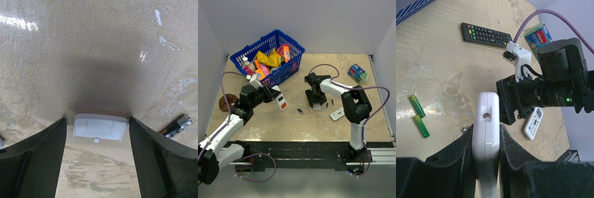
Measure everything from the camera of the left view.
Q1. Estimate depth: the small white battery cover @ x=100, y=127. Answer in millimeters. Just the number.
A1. 145

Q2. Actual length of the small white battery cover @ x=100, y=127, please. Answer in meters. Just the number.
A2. 0.047

